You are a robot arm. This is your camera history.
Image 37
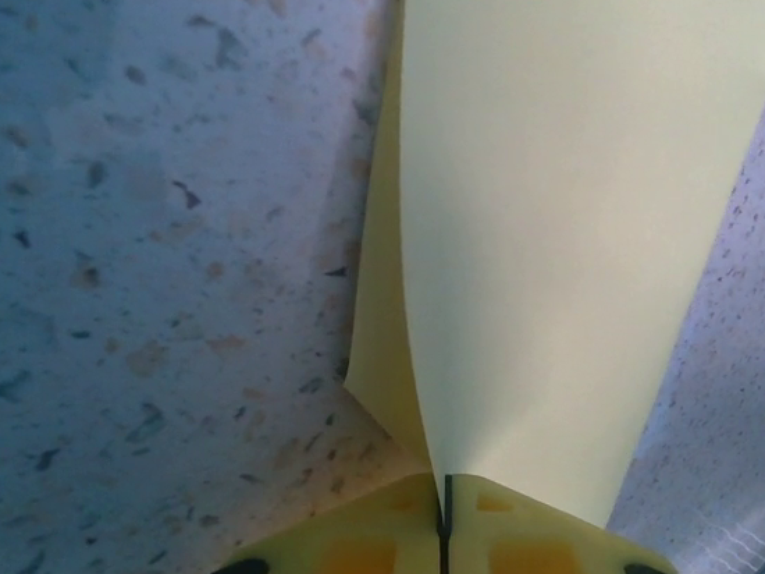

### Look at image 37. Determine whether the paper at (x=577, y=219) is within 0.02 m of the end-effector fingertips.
nope

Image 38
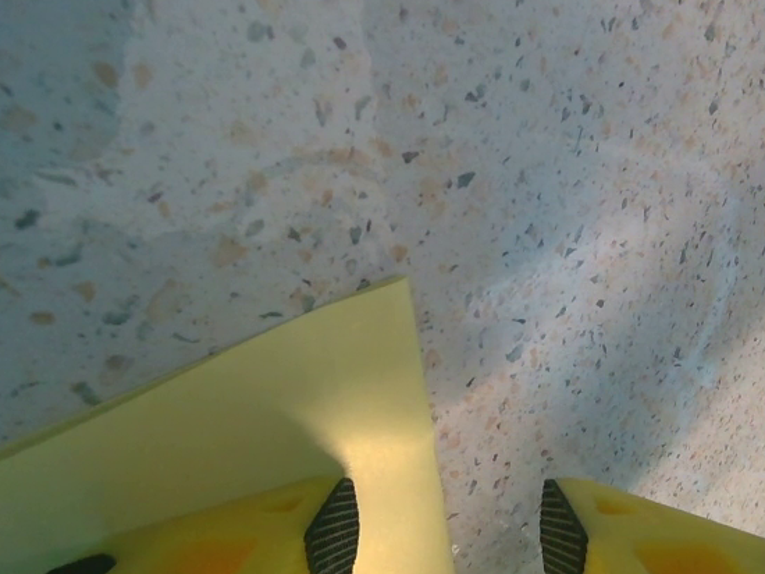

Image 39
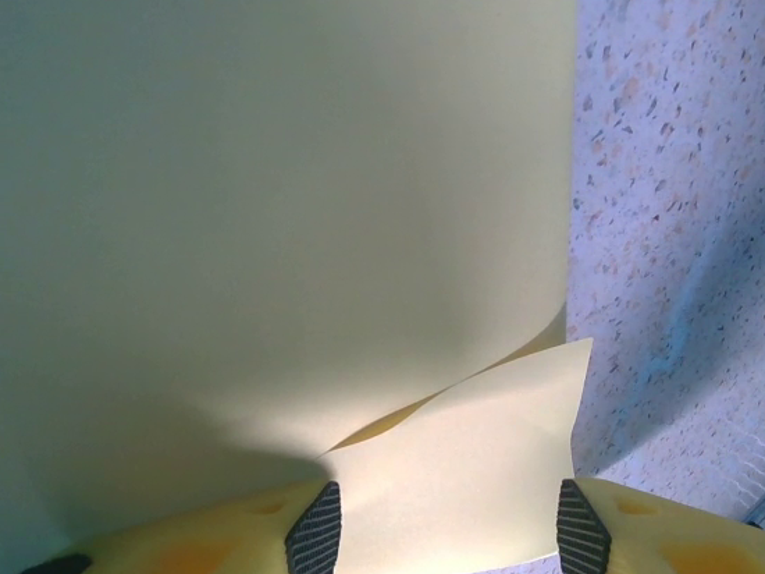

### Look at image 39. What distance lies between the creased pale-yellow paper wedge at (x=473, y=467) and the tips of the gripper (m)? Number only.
0.03

